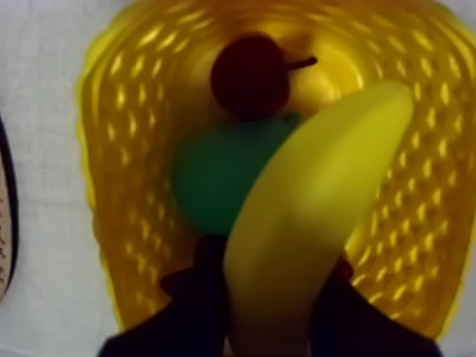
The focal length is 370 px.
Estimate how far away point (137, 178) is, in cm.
16.3
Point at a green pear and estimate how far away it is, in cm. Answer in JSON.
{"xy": [211, 180], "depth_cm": 18.1}
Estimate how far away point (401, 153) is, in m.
0.222
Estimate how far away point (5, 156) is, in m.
0.210
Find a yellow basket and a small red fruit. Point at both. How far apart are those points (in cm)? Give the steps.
Yellow basket: pixel (96, 190), depth: about 13.0 cm
Small red fruit: pixel (251, 75), depth: about 18.8 cm
Difference across the image: about 8.1 cm
Depth difference = 18.8 - 13.0 = 5.8 cm
Total distance = sqrt(difference across the image^2 + depth difference^2) = sqrt(8.1^2 + 5.8^2) = 10.0 cm
